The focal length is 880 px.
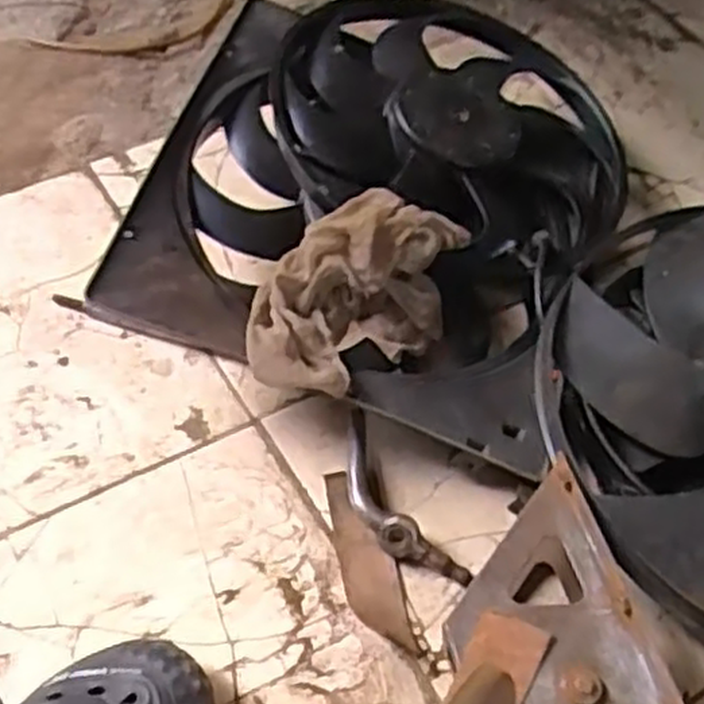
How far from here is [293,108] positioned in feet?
2.79

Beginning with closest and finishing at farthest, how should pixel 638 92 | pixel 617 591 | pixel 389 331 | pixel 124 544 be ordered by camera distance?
1. pixel 617 591
2. pixel 124 544
3. pixel 389 331
4. pixel 638 92

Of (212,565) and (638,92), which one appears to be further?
(638,92)

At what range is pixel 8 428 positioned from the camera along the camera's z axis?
0.78 metres

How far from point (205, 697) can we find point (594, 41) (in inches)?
34.83

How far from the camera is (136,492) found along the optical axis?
2.480ft

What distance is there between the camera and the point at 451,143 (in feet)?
2.81

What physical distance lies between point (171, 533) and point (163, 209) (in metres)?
0.28

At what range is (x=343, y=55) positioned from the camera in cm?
89.0

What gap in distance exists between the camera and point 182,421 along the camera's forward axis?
0.80 m

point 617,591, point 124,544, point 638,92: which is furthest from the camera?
point 638,92

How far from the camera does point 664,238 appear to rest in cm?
83.6

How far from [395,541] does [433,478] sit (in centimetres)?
7.8

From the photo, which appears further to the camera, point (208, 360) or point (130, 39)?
point (130, 39)

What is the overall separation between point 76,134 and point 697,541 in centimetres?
74.9

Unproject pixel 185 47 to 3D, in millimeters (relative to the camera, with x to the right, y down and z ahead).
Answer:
(-198, -356, 1081)

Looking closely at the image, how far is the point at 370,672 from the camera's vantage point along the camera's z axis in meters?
0.68

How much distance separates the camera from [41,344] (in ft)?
2.74

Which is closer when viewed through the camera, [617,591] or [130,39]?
[617,591]

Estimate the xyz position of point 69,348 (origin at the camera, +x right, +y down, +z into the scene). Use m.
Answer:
(-0.270, -0.002, 0.837)

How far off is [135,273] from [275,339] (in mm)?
135

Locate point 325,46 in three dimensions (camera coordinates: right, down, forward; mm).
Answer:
(-27, -291, 885)

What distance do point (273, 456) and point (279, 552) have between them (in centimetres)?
9.3
